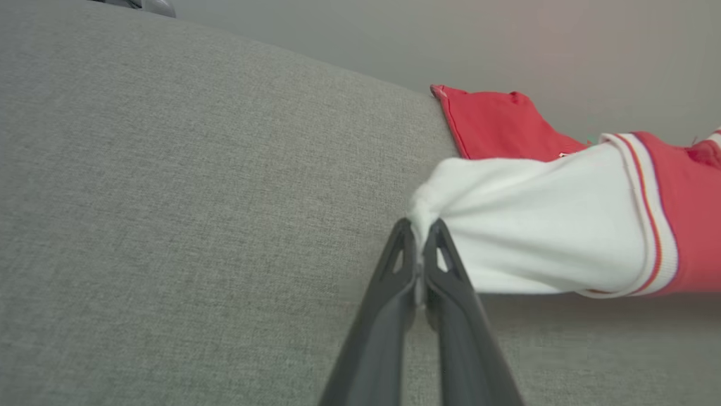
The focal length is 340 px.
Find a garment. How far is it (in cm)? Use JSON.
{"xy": [643, 216], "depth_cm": 14.3}
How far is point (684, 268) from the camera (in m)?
0.150
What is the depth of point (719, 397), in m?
0.215
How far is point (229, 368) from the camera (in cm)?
13.8
